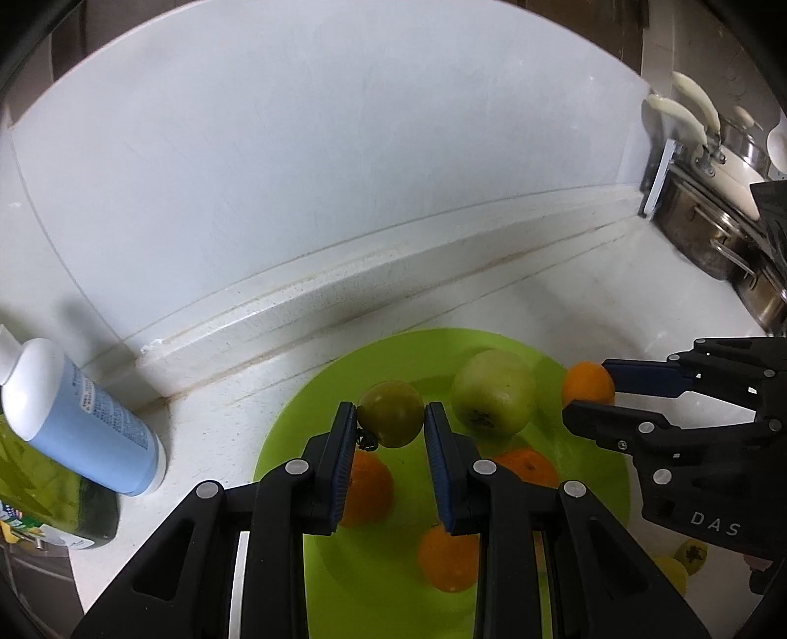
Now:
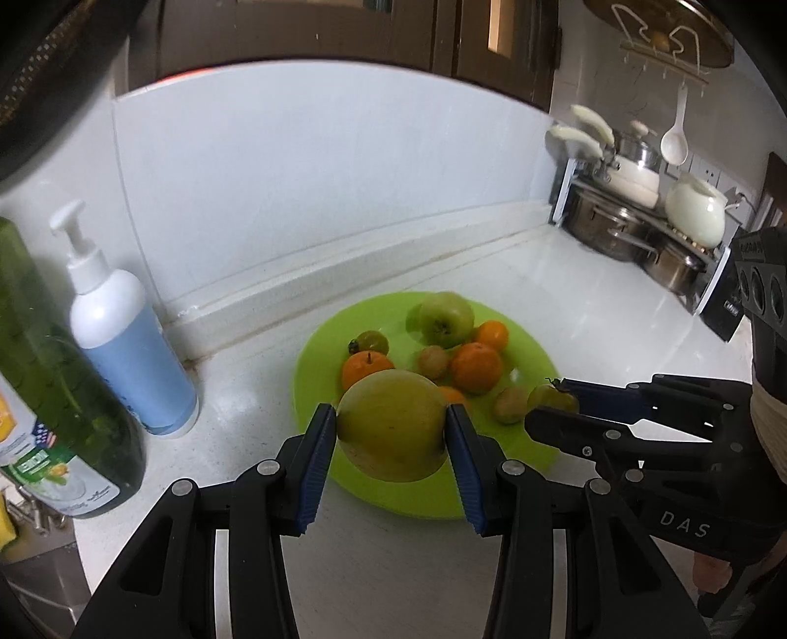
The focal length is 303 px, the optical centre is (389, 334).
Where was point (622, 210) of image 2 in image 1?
[725, 216]
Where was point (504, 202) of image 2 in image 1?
[591, 186]
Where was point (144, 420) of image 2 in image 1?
[106, 485]
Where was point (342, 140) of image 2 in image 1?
[335, 94]
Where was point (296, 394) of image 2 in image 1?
hidden
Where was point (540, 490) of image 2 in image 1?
on the gripper
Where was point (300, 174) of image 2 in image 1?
[268, 154]
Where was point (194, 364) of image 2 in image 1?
[168, 402]
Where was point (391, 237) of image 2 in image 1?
[431, 235]
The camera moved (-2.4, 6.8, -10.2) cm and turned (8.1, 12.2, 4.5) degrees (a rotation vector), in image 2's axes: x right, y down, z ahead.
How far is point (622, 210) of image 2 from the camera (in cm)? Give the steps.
Same point in image 1: (725, 216)
Lens distortion: too large to triangulate
Estimated depth: about 43.4 cm
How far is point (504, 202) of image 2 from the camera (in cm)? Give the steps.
Same point in image 1: (591, 186)
Lens distortion: too large to triangulate
Estimated depth: about 46.6 cm
